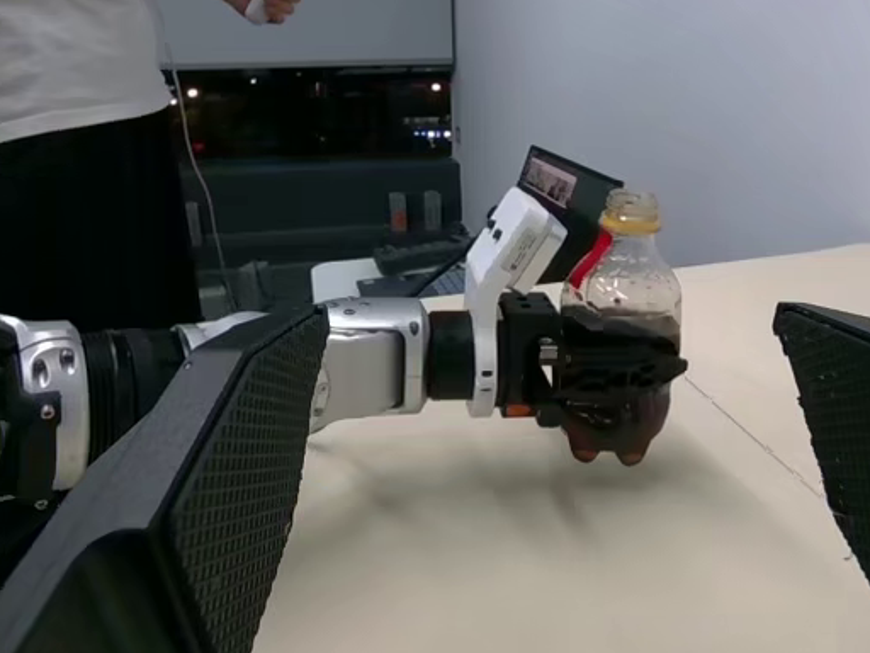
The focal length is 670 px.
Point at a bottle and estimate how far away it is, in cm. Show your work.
Location: (624, 295)
Edges: (620, 459), (625, 191)
Apparent size = sqrt((625 - 620)**2 + (459 - 191)**2) = 268 px
True size ~ 14.8 cm
Depth = focal length * true size / apparent size = 670 * 14.8 / 268 = 37.0 cm
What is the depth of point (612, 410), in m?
0.35
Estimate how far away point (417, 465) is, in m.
0.40
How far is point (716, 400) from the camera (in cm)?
45.6
